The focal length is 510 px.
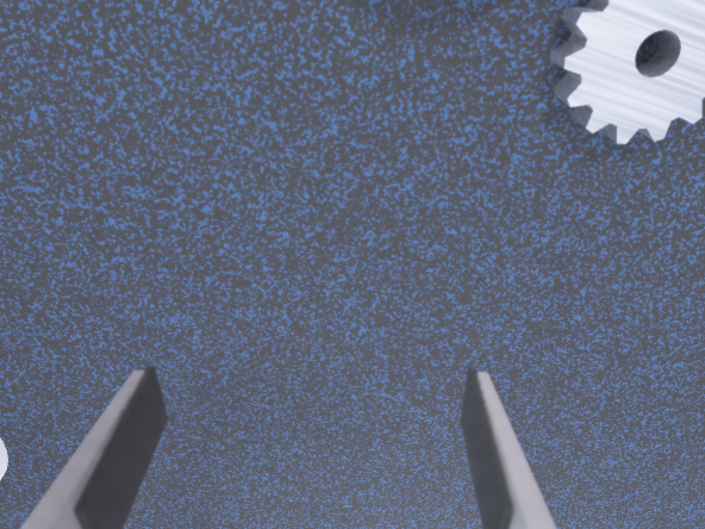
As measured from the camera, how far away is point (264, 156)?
0.191m

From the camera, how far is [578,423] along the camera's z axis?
269 mm

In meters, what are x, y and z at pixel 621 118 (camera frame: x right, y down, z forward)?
(0.090, -0.049, 0.169)

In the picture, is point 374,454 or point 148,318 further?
point 374,454

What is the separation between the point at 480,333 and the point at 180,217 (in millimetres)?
140

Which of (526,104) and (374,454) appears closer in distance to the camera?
(526,104)

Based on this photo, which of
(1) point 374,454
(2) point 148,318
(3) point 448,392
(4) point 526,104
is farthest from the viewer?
(1) point 374,454

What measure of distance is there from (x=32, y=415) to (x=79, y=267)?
0.328 ft

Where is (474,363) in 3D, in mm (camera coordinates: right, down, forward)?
(59, 48, 246)

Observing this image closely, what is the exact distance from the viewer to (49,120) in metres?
0.184

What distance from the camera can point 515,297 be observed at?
225 mm

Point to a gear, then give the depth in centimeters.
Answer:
(680, 50), 15.8 centimeters

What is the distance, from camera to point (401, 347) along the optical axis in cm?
24.0

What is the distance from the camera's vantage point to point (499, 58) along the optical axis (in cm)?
17.2

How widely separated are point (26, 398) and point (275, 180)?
0.570 ft

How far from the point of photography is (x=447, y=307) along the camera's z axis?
0.747 feet

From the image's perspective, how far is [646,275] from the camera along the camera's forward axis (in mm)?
219

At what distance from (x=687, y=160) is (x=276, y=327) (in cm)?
18.0
